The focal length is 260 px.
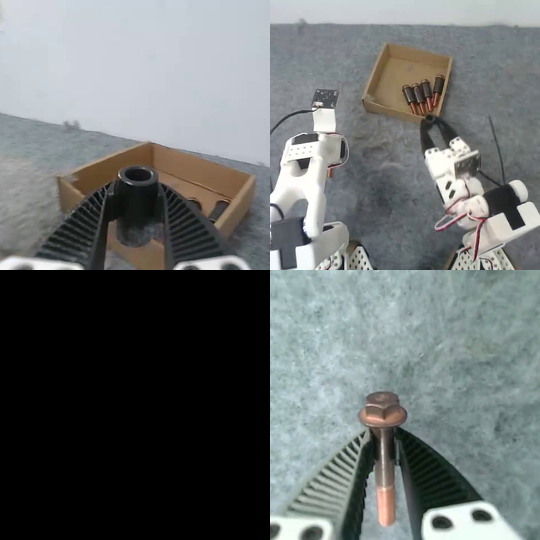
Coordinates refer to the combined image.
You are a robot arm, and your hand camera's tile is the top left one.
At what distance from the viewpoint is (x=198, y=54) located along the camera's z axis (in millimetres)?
394

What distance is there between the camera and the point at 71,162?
1.302 feet

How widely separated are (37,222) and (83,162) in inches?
5.89

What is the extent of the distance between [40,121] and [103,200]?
20.36 inches

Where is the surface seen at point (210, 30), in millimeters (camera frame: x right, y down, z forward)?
(111, -154, 373)

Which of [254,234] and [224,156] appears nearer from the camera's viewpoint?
[254,234]

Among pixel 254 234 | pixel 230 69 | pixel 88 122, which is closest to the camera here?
pixel 254 234

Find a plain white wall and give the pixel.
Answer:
(192,66)

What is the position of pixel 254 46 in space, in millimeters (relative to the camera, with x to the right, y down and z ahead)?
(169, -126, 359)

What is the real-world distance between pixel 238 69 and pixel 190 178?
18.3cm

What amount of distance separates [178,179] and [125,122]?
0.192m

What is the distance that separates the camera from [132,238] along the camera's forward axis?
11.7cm

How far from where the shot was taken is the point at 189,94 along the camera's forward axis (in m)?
0.422

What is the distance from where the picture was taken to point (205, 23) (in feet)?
1.222

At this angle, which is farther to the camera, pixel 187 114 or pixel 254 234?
pixel 187 114

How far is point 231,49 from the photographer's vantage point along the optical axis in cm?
37.2

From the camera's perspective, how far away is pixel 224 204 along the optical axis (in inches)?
10.18

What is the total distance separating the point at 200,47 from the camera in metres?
0.388
